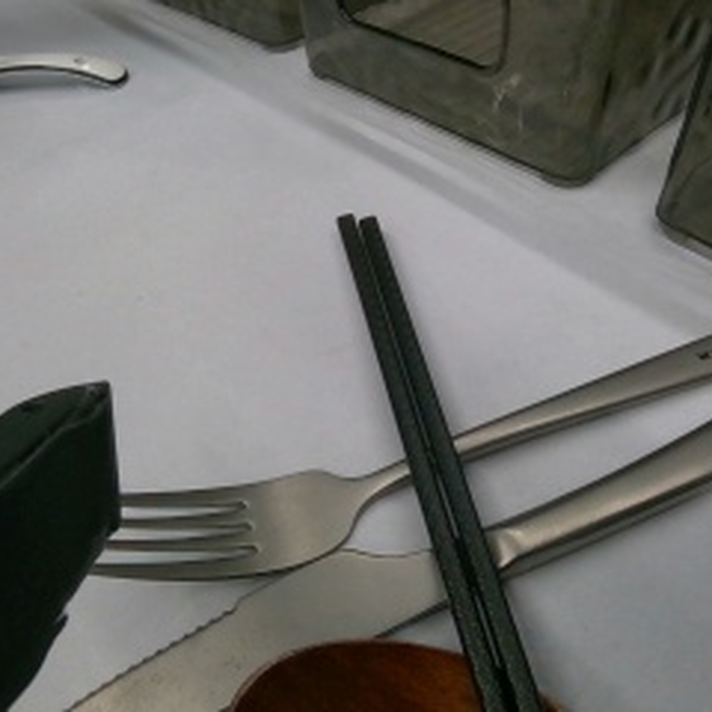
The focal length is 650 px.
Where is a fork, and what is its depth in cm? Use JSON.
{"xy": [265, 526], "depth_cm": 14.8}
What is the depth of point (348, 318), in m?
0.192
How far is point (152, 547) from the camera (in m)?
0.149
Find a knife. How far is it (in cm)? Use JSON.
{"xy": [357, 594], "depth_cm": 13.5}
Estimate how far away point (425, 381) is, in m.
0.164
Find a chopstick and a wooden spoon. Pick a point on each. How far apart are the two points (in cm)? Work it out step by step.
Chopstick: at (461, 550), depth ≈ 13.4 cm
Wooden spoon: at (366, 674), depth ≈ 11.7 cm
Gap in the image plane ≈ 2.7 cm
Depth gap = 13.4 − 11.7 = 1.7 cm
Total distance = √(gap in the image plane² + depth gap²) = √(2.7² + 1.7²) = 3.2 cm
